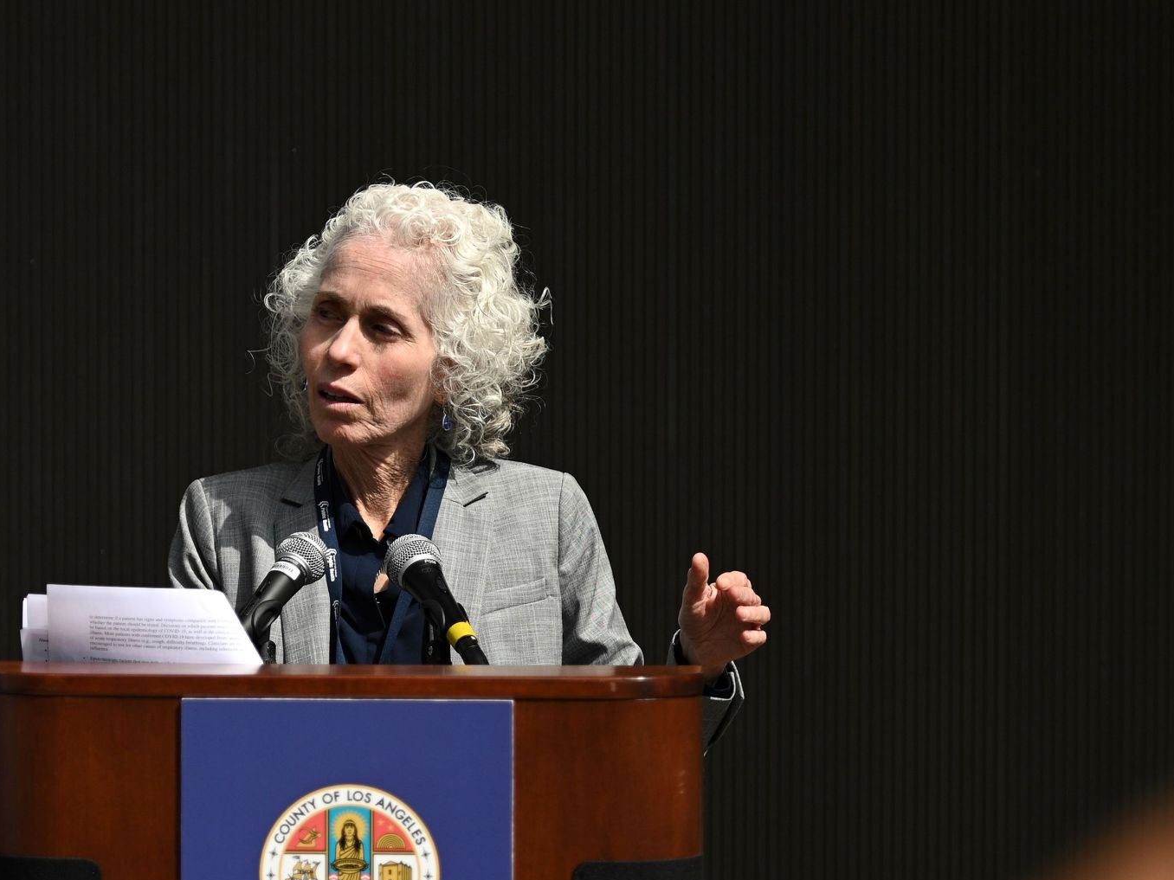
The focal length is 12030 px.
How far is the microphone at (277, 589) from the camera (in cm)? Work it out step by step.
Edge pixels: (319, 537), (245, 628)
Real size across the line of sight: about 10.5 cm
Size in pixels = sqrt((319 - 245)^2 + (628 - 537)^2) = 117 px
Depth = focal length * real size / size in pixels = 12030 * 10.5 / 117 = 1079.6 cm
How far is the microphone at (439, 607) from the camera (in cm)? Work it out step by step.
Edge pixels: (405, 534), (467, 664)
Real size across the line of sight: about 12.9 cm
Size in pixels = sqrt((467 - 405)^2 + (664 - 534)^2) = 144 px
Depth = focal length * real size / size in pixels = 12030 * 12.9 / 144 = 1077.7 cm
